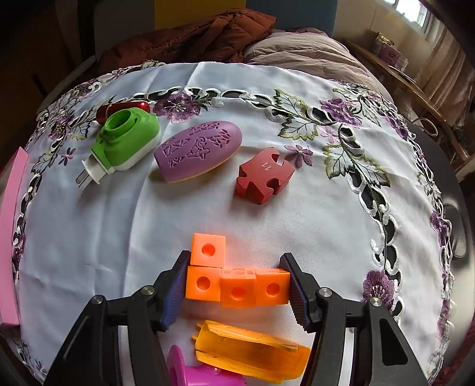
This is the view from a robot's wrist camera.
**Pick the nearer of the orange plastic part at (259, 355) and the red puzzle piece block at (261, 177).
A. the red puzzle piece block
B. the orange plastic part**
B.

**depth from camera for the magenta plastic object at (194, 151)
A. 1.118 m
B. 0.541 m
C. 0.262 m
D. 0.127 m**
D.

